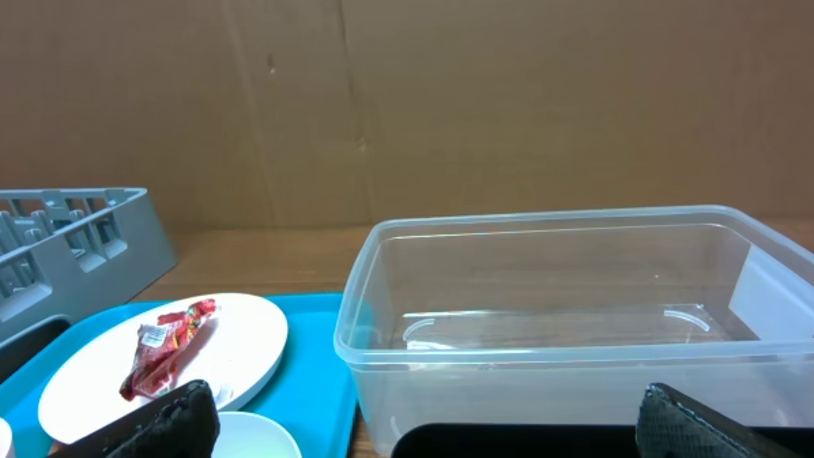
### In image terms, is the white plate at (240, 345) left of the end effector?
yes

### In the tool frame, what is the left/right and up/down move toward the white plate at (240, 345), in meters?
left 0.171 meters, down 0.182 meters

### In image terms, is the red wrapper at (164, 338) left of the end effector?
yes

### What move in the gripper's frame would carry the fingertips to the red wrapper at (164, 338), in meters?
left 0.238 meters, down 0.172 meters, forward 0.252 meters

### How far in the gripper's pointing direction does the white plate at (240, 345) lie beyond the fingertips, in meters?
0.256 meters

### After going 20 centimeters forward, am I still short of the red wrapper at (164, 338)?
yes

